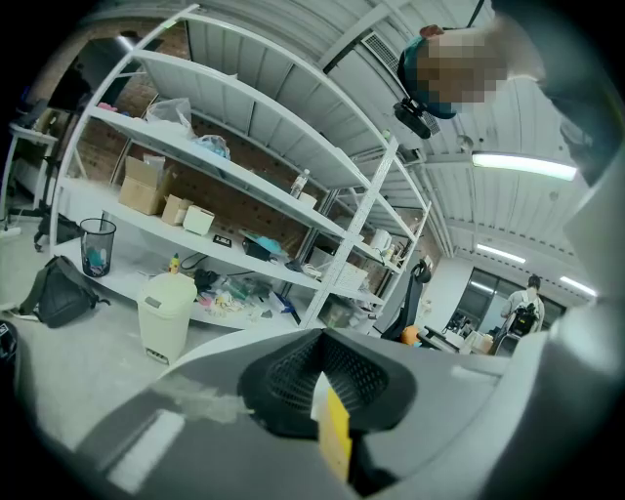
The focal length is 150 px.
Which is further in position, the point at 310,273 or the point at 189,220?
the point at 310,273

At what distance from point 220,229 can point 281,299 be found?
77.3cm

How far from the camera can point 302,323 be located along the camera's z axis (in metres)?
1.061

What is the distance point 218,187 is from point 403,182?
1713 millimetres

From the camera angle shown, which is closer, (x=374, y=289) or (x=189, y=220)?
(x=189, y=220)

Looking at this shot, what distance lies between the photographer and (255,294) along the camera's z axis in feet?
3.866

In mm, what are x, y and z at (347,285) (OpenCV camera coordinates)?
(261, 275, 1196)

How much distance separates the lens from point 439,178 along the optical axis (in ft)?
6.127

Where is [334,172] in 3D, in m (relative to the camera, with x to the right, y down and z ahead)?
(0.143, -0.617, 1.042)

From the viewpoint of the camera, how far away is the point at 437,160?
1.475 meters

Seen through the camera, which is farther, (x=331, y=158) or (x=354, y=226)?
(x=354, y=226)

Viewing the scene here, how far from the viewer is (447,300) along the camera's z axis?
3398 millimetres

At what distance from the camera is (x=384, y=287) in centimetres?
235.4

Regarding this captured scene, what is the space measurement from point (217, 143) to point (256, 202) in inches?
27.53

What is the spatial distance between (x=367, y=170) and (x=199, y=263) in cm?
185.1

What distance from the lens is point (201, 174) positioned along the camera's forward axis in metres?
0.936

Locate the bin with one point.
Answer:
(165, 313)

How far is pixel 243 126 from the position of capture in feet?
2.759
